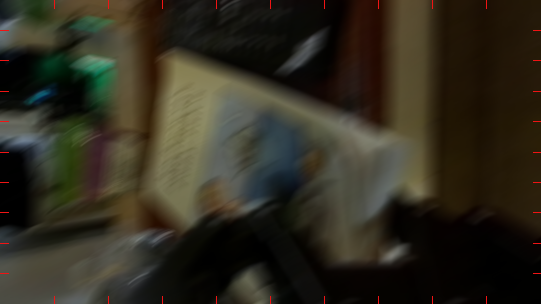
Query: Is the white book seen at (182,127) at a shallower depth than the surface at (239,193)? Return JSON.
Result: {"result": false}
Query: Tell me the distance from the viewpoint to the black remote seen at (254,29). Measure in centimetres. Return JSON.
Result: {"result_cm": 17.2}
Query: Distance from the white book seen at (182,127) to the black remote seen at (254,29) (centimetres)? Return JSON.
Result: {"result_cm": 8.6}
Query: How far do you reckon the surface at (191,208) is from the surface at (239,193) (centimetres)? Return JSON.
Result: {"result_cm": 5.8}
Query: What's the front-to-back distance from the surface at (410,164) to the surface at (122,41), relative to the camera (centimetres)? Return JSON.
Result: {"result_cm": 30.5}
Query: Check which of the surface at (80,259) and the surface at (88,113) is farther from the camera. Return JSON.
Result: {"result": "surface at (80,259)"}
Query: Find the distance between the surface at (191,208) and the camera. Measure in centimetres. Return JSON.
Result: {"result_cm": 22.2}
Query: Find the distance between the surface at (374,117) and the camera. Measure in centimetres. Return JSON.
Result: {"result_cm": 17.0}
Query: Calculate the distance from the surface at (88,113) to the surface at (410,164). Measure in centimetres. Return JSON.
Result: {"result_cm": 116.9}
